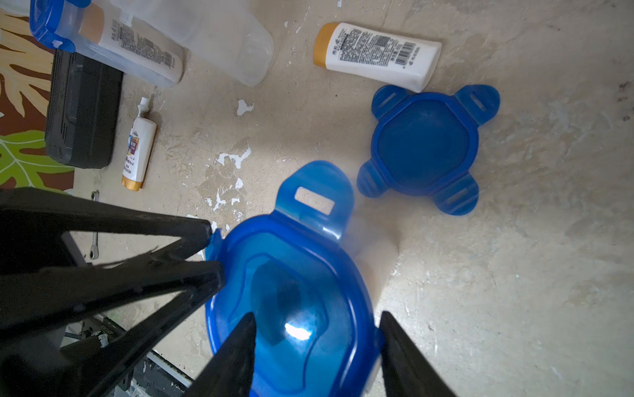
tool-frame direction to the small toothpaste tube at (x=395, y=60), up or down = up
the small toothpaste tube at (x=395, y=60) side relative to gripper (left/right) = right
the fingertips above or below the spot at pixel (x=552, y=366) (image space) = above
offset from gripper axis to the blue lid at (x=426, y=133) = right 9.6 centimeters / up 4.7 centimeters
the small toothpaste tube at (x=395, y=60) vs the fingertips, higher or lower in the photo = higher
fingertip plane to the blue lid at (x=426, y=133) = 13.9 centimeters
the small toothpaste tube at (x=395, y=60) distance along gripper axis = 15.9 centimeters
